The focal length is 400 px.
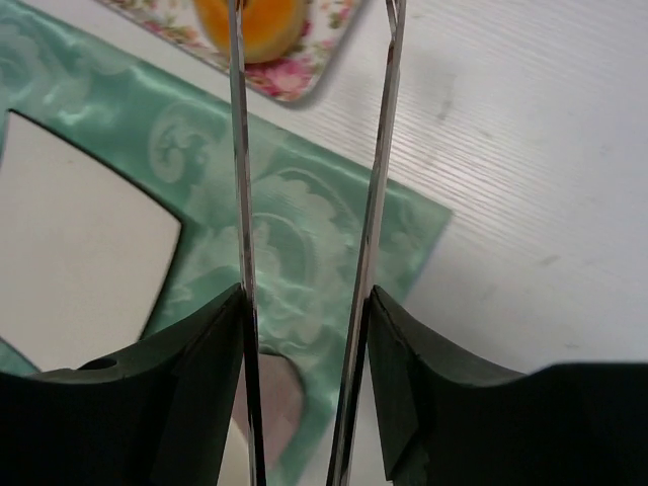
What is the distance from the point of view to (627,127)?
25.1 cm

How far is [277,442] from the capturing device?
32.0 centimetres

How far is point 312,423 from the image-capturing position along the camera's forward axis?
1.049 ft

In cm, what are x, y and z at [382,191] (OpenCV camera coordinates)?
(4.2, -4.2, 29.0)

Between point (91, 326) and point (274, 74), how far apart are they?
0.912 feet

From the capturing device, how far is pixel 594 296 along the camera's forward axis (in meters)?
0.262

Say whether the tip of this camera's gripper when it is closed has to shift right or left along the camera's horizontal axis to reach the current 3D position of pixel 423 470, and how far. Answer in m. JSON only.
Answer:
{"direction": "right", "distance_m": 0.025}

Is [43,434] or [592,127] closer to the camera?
[43,434]

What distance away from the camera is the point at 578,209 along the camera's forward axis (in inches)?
10.29

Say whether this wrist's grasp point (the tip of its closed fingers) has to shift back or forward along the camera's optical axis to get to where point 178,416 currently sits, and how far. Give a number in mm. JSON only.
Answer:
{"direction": "back", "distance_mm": 73}

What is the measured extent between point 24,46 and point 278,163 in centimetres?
28.7

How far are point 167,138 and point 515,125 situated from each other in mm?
273

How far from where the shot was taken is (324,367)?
312mm

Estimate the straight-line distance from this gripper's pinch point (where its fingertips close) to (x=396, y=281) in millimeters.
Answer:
156

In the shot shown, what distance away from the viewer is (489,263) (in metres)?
0.278

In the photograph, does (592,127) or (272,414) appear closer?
(592,127)

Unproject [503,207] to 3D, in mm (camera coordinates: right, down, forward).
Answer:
(124, -29, 274)

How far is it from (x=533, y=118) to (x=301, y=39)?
17.8cm

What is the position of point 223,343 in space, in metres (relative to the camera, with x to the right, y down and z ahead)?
(-0.028, 0.026, 0.109)

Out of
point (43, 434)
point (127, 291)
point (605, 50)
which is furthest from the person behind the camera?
point (127, 291)

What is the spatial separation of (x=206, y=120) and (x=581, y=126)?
0.276m

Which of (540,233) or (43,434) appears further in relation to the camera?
(540,233)

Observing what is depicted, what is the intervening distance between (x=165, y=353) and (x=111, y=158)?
0.331m

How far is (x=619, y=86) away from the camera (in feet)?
0.822

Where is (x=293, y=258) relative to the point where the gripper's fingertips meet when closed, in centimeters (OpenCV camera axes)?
(-1.8, -0.9, 16.5)

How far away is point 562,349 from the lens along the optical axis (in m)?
0.270

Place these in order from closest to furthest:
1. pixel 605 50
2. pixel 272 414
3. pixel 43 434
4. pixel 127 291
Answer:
pixel 43 434, pixel 605 50, pixel 272 414, pixel 127 291
